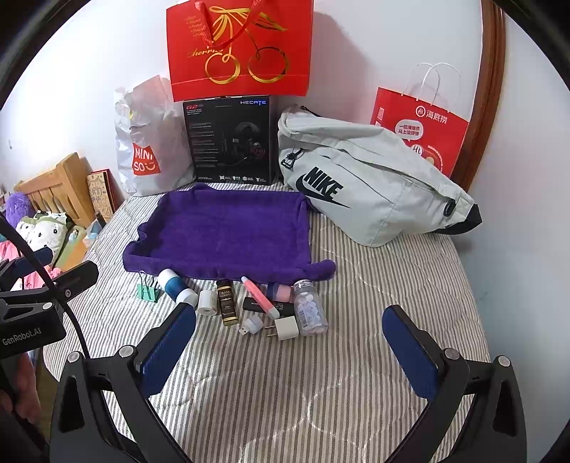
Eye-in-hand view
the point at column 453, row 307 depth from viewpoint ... 318 mm.
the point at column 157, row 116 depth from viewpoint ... 367 mm.
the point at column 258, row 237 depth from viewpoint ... 416 mm.
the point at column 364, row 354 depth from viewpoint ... 272 mm.
